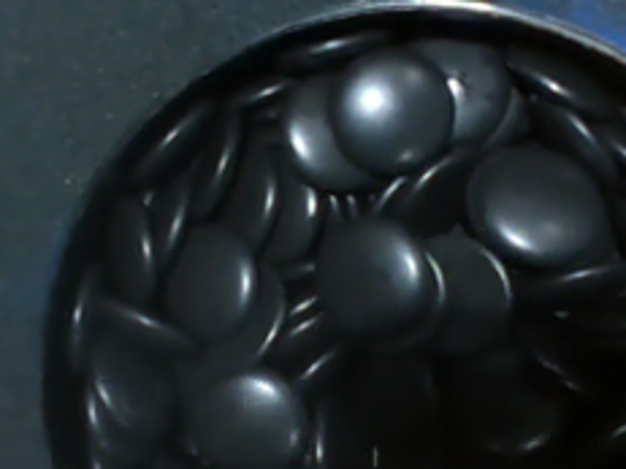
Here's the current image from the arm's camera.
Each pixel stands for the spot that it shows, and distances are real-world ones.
distance between pixel (247, 426) and pixel (608, 448): 6 centimeters
pixel (532, 448) camera depth: 22 centimeters
nearest pick (pixel (247, 426), pixel (210, 6)): pixel (247, 426)
estimated 3D distance, pixel (123, 370) to pixel (532, 448): 7 centimeters
pixel (489, 153) observed depth: 21 centimeters
pixel (418, 429) camera depth: 22 centimeters
Euclidean pixel (210, 6)–pixel (418, 429): 10 centimeters
